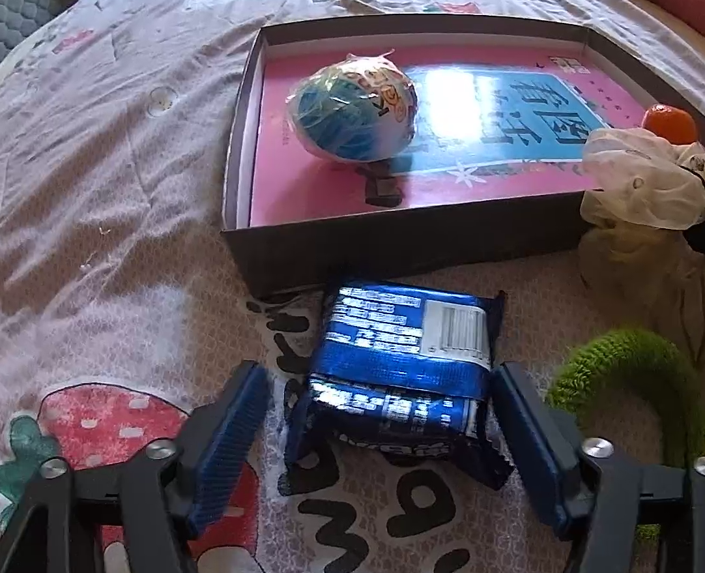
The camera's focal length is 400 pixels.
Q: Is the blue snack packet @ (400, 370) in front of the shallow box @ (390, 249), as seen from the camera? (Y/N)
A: Y
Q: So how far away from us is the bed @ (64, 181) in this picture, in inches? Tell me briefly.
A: From the lens, the bed @ (64, 181) is about 7.8 in away.
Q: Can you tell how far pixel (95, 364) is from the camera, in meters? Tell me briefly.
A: From where the picture was taken, pixel (95, 364) is about 0.138 m away.
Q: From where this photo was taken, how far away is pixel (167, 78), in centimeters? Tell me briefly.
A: In this image, the depth of pixel (167, 78) is roughly 26.2 cm.
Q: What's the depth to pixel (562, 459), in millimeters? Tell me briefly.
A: Relative to the camera, pixel (562, 459) sits at a depth of 68 mm.
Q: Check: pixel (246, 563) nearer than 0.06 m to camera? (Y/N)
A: N
